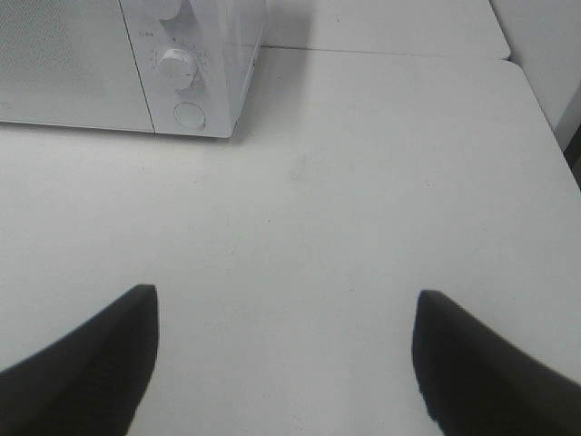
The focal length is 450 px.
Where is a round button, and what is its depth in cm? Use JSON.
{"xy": [191, 115], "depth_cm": 51.4}
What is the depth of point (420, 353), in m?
0.12
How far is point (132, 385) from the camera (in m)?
0.10
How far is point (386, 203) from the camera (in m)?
0.48
